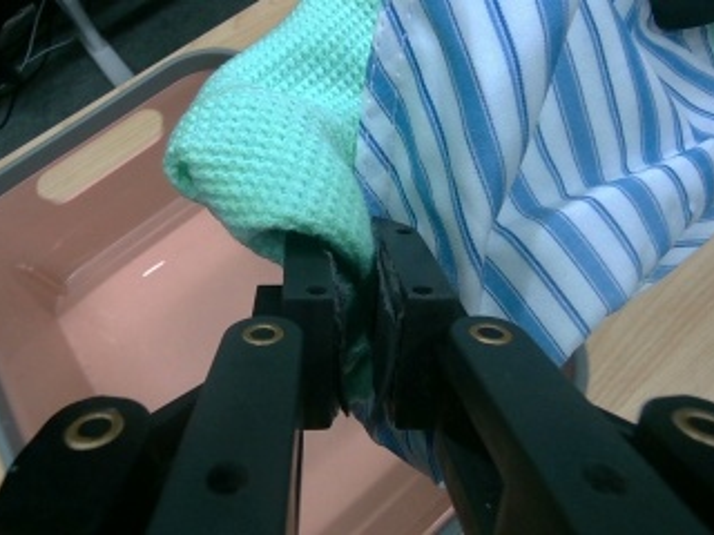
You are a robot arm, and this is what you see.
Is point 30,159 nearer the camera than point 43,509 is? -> No
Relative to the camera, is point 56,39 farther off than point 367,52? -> Yes
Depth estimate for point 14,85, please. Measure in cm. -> 150.6 cm
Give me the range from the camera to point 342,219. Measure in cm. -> 9.2 cm
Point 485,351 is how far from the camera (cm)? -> 7.0 cm
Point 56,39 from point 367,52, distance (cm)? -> 193.8 cm
